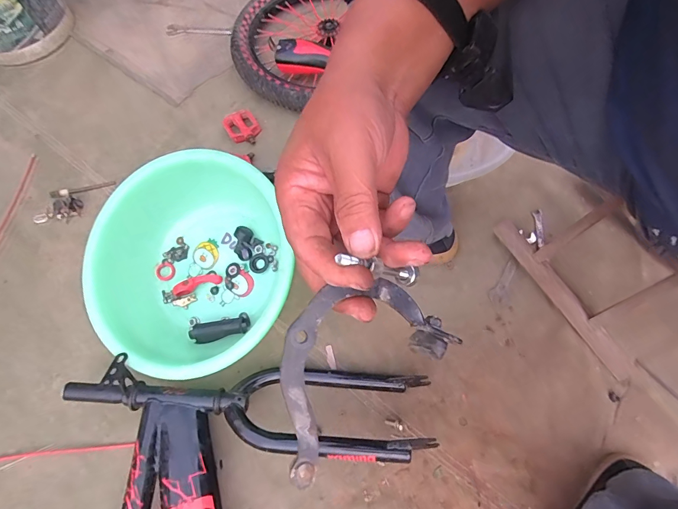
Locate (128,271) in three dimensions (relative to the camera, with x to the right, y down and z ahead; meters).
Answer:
(-0.366, 0.030, 0.666)

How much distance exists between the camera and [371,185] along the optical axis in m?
0.201

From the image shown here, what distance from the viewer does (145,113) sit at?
39.48 inches

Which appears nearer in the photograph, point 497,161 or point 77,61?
point 497,161

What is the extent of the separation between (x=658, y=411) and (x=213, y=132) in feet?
3.278

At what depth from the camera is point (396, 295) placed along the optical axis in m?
0.226

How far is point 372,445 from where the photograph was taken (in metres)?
0.542

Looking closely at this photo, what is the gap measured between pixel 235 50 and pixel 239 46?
30 mm

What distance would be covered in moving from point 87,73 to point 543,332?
1.292 meters

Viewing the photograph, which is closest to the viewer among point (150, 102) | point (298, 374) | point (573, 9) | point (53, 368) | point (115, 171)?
point (298, 374)

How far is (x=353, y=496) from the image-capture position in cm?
57.4

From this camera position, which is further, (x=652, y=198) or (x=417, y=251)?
(x=652, y=198)

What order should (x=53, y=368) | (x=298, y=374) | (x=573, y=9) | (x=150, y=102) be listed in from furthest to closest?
(x=150, y=102), (x=53, y=368), (x=573, y=9), (x=298, y=374)

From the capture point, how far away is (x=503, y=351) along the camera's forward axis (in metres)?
0.650

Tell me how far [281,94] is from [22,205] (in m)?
0.625

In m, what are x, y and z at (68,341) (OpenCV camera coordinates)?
(-0.494, 0.160, 0.702)

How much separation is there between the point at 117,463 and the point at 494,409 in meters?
0.605

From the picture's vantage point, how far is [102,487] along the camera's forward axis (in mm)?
593

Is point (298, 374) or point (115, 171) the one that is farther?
point (115, 171)

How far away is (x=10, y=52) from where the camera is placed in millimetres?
1033

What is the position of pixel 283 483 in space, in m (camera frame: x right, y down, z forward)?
(-0.084, 0.347, 0.582)

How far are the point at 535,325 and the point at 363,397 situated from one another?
0.319m

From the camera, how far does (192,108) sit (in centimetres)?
93.6
